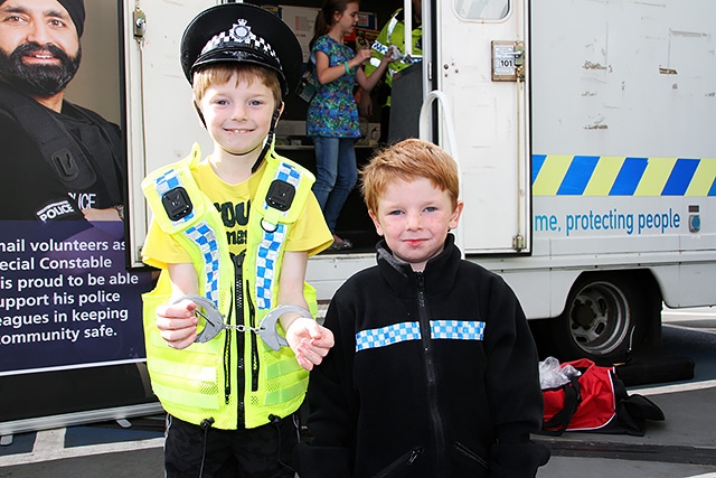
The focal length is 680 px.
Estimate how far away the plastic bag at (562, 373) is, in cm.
390.6
